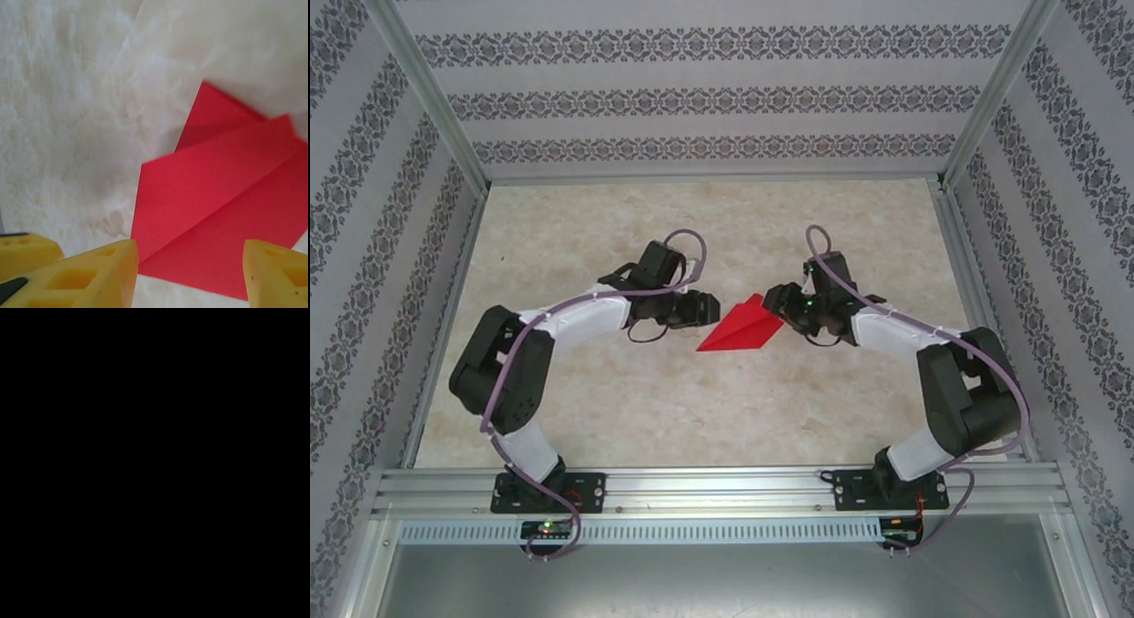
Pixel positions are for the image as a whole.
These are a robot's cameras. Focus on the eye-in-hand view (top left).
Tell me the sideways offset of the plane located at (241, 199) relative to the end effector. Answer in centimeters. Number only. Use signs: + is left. -2.9
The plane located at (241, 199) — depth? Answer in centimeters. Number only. 14.6
